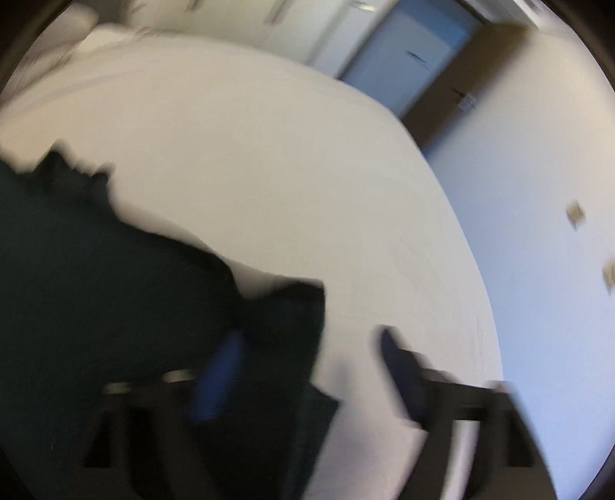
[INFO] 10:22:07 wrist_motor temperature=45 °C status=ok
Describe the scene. A blurry indoor view shows a broad pale surface, like a bed, with dark fabric lying on the left. Dark gripper parts show along the bottom edge. A pale wall is on the right, with a doorway and white panels in the background.
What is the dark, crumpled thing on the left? A piece of dark fabric
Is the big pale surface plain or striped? Plain
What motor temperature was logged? The logged wrist motor temperature was 45 °C.
Distance between the surface at (424, 292) and the sheet at (269, 154) please
I need it in centimeters. Reply in plain English. ~21.8cm
Which sits in front relative to the camera, the surface at (464, 355) or the sheet at (269, 154)? Reply in plain English. The surface at (464, 355), by the look of it.
